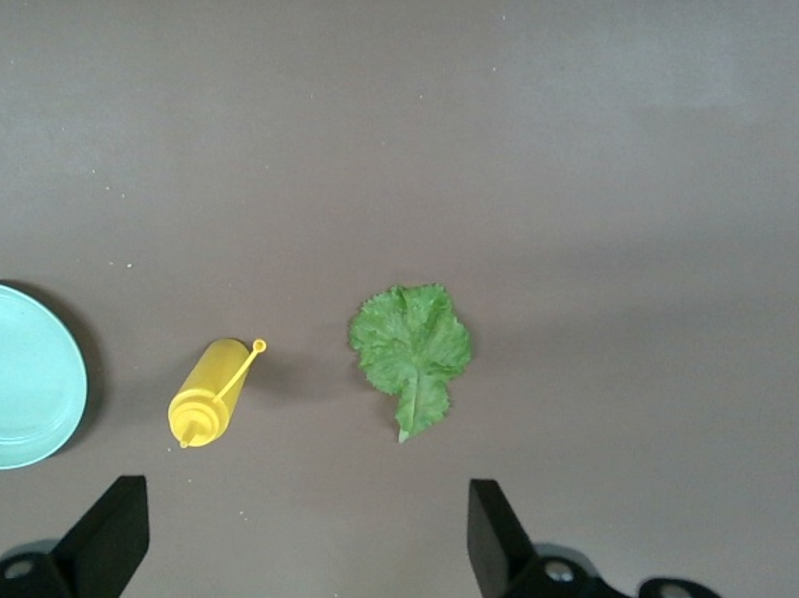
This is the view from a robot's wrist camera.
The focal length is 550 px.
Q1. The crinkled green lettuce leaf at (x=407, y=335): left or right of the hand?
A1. right

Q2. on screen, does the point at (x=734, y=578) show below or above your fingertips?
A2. below

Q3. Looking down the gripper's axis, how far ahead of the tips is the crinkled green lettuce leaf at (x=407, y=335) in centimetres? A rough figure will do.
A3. about 39 cm

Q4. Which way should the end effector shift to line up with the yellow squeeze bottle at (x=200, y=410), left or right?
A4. left

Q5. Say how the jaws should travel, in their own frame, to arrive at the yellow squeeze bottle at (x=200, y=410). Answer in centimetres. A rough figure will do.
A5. 10 cm to the left, then 6 cm down, then 25 cm forward

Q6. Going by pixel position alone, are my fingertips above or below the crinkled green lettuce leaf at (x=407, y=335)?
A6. below

